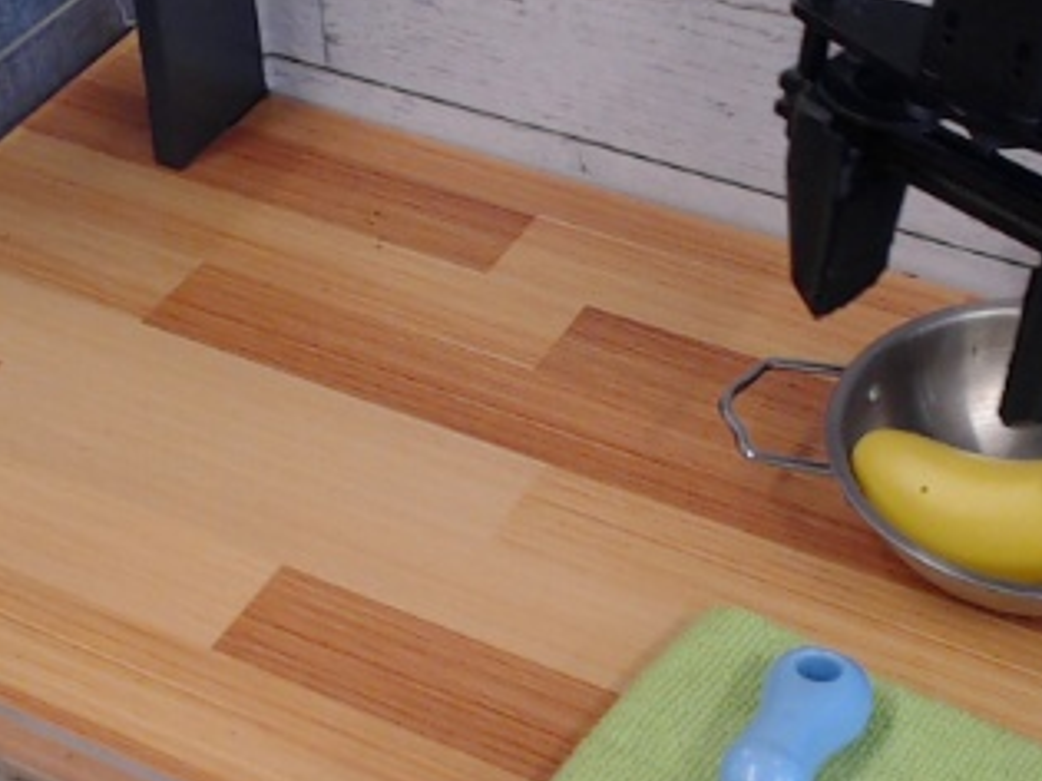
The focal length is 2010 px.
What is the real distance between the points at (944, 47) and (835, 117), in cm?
3.3
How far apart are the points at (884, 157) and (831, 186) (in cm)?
1.3
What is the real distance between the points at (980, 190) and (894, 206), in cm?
4.3
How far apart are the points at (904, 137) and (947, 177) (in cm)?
1.3
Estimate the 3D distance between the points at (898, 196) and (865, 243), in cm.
1.3
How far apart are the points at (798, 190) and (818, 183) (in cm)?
0.6
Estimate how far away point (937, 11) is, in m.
0.39
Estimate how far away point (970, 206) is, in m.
0.42
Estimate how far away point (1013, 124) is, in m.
0.39
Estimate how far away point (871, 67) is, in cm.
42.3
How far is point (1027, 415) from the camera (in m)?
0.42
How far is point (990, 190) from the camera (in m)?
0.41
